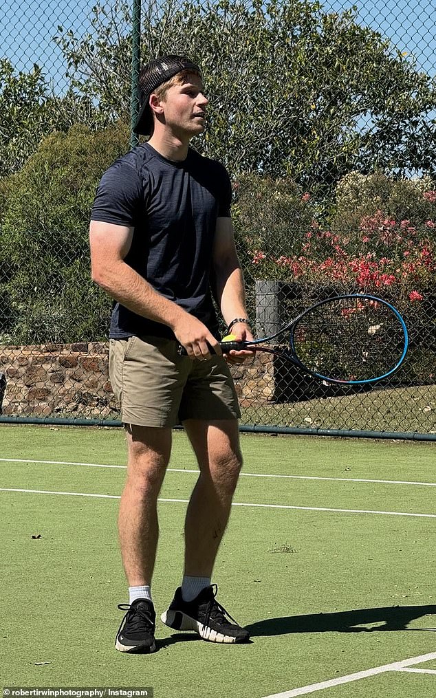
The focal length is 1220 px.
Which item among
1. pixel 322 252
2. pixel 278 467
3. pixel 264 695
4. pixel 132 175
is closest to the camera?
pixel 264 695

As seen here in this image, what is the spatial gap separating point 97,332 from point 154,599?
7.65 m

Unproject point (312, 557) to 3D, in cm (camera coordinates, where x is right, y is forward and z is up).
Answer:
(42, 544, -93)

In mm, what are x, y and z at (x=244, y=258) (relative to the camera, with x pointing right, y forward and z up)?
(244, 11227, 837)

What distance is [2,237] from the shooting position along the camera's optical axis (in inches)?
612

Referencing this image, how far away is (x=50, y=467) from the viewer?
8617 millimetres

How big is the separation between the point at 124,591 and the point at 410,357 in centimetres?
563

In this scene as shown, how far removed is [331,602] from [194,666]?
3.48ft

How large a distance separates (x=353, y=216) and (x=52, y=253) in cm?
394

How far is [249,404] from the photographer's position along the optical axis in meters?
11.1

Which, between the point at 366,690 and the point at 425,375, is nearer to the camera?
the point at 366,690

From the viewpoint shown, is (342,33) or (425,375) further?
(342,33)

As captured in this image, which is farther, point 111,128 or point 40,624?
point 111,128

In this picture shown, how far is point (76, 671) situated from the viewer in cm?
355

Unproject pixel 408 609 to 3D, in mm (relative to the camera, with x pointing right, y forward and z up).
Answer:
(694, 4445, -952)

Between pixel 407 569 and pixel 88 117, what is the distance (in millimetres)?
18443

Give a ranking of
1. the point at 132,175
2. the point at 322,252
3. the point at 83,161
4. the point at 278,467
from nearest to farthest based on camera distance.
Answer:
the point at 132,175
the point at 278,467
the point at 322,252
the point at 83,161

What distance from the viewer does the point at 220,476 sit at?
4047mm

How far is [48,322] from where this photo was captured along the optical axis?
41.6 feet

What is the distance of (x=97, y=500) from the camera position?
7.14m

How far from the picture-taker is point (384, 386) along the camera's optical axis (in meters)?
10.5

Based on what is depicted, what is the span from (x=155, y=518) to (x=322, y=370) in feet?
17.2

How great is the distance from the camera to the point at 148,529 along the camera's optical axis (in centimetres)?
395
